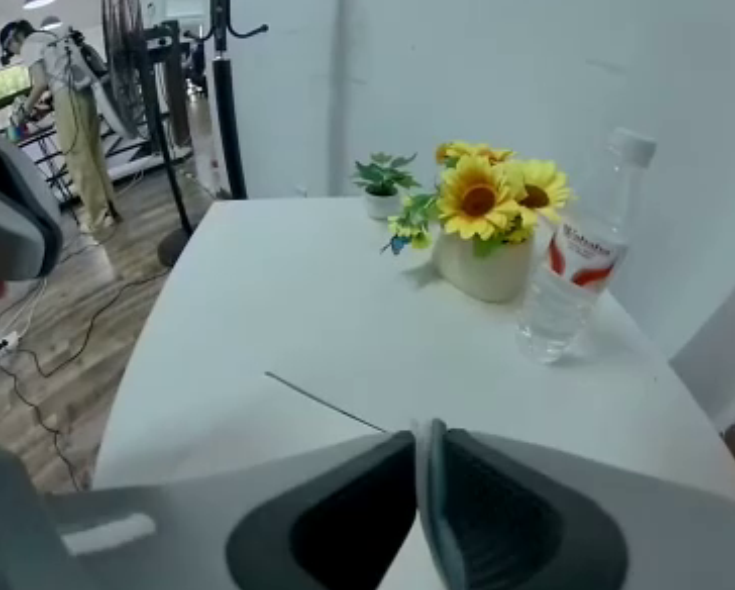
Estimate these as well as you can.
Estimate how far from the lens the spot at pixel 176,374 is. 271 millimetres
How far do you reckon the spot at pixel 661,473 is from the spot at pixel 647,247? 496 millimetres
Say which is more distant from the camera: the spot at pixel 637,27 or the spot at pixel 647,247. the spot at pixel 647,247
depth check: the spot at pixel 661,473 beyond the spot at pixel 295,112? no
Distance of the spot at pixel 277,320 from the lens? 322 millimetres
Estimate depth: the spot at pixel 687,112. 299 millimetres
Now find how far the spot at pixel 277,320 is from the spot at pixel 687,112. 730 millimetres
